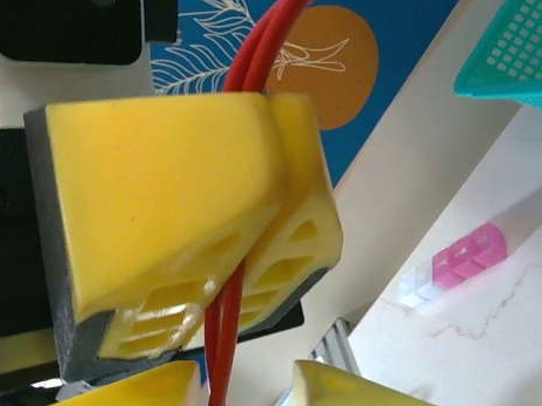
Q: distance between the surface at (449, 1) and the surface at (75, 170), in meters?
Roughly 0.662m

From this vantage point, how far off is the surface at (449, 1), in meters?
Roughly 0.618m

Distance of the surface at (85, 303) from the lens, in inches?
Roughly 2.5in

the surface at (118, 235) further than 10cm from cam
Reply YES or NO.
NO

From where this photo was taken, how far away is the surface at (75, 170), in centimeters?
Roughly 6.5cm

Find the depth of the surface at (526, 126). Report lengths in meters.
Roughly 0.574m

